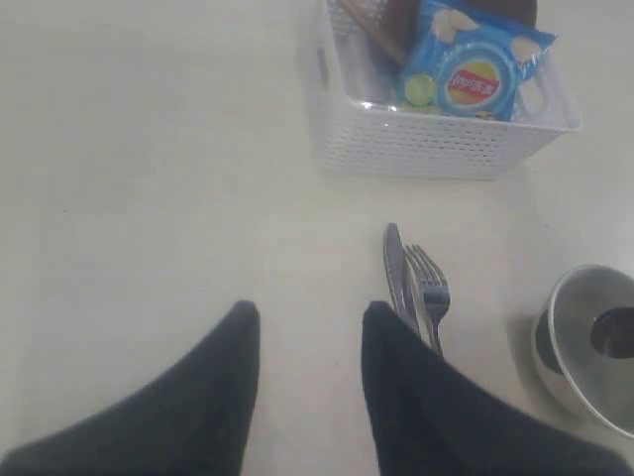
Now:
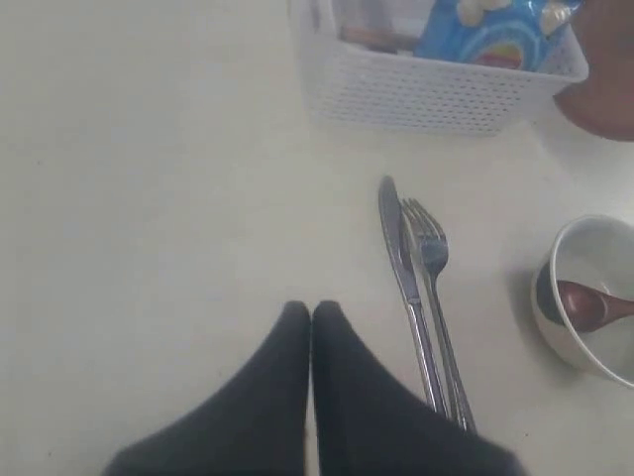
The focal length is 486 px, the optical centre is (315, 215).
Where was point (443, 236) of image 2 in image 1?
[444, 282]
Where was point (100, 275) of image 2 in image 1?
[114, 318]
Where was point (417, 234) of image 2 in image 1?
[420, 280]
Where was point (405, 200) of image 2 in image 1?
[409, 247]
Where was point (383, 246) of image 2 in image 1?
[386, 290]
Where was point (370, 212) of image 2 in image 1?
[374, 257]
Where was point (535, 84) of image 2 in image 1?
[533, 137]
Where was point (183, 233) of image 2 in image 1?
[194, 277]
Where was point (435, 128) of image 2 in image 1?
[437, 175]
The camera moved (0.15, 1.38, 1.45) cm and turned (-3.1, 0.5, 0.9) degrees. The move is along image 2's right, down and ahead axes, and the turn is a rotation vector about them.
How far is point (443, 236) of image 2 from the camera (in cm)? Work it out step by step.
Match in image 1: (444, 282)
Lens distortion: small
With the camera's turn undone = (444, 282) rotated by (3.1, -0.5, -0.9) degrees = (440, 253)
Disparity in y = 253 - 236 = 17 px
Pixels from centre = 253 - 215 = 38 px
Depth = (focal length * move down - pixels from centre * move ahead) / disparity = (486 * 1.38 - 38 * 1.45) / 17 = (670.68 - 55.1) / 17 = 615.58 / 17 = 36.2 cm
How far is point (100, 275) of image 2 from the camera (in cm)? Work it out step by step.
Match in image 1: (114, 318)
Lens distortion: small
With the camera's turn undone = (114, 318) rotated by (3.1, -0.5, -0.9) degrees = (113, 294)
Disparity in y = 294 - 275 = 19 px
Pixels from centre = 294 - 215 = 79 px
Depth = (focal length * move down - pixels from centre * move ahead) / disparity = (486 * 1.38 - 79 * 1.45) / 19 = (670.68 - 114.55) / 19 = 556.13 / 19 = 29.3 cm
